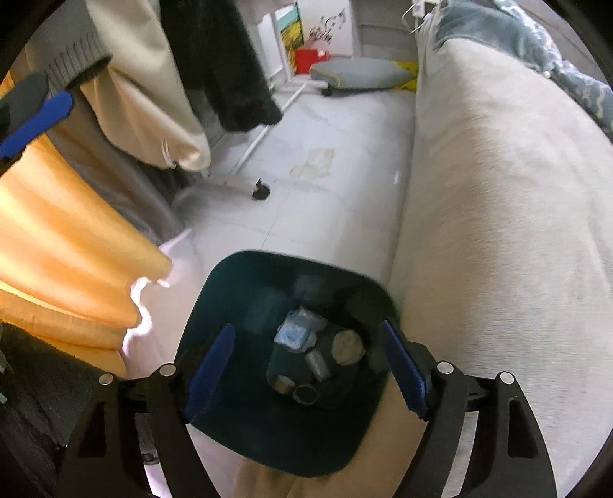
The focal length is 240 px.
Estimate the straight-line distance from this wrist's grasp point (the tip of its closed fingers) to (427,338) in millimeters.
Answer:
86

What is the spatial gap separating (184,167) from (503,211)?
1.452 ft

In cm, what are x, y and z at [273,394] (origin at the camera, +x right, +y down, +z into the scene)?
(-6.6, 28.0, 42.2)

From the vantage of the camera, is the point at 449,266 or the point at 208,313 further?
the point at 208,313

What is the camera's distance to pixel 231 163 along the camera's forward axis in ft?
2.425

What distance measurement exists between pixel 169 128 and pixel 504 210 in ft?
1.410

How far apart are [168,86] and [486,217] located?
1.395ft

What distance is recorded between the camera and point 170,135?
301mm

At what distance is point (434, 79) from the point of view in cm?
40.3

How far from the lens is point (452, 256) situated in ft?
0.496

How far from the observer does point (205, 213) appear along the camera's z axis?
26.90 inches

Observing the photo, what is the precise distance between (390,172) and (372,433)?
678 mm

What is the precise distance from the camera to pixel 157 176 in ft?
1.818

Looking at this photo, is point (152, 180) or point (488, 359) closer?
point (488, 359)

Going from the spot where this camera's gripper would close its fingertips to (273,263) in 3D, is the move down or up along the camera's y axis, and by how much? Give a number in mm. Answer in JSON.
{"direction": "up", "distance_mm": 30}

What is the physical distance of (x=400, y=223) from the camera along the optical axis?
57.5cm

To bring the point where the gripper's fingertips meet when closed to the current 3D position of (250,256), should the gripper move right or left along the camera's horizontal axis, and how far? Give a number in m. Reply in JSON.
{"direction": "left", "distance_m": 0.067}

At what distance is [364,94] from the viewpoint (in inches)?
34.29

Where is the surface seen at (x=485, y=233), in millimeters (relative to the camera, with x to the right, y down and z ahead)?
(117, -16, 120)

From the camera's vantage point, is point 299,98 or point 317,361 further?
point 299,98

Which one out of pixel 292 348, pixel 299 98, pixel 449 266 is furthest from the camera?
pixel 299 98

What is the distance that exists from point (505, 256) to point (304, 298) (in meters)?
0.337

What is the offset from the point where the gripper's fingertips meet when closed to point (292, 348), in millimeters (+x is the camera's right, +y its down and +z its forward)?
(-28, 140, 309)

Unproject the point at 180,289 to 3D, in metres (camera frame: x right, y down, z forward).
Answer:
(-0.352, 0.089, 0.591)

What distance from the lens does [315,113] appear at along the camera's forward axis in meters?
0.835

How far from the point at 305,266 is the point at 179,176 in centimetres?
64.8

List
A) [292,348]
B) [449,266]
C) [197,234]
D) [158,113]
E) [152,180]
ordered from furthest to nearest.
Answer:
[197,234]
[152,180]
[292,348]
[158,113]
[449,266]
